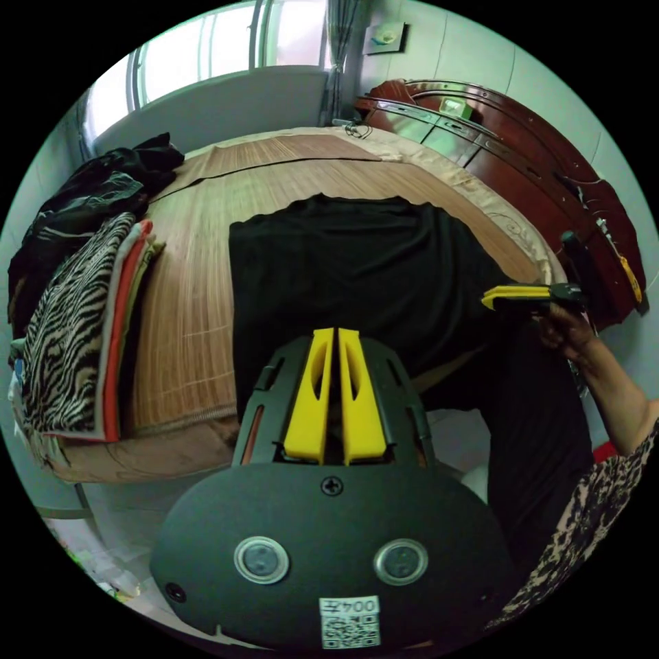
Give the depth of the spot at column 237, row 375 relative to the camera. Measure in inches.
The spot at column 237, row 375 sits about 8.5 inches away.
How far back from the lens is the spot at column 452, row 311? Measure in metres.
Maybe 0.292 metres.
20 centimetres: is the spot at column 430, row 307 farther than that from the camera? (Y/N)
Y
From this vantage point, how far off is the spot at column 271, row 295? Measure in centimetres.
It's 26.9 centimetres away.
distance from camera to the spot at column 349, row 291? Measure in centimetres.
29.8 centimetres or so.
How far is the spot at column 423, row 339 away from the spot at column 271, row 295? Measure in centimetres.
I'd say 23.3 centimetres.
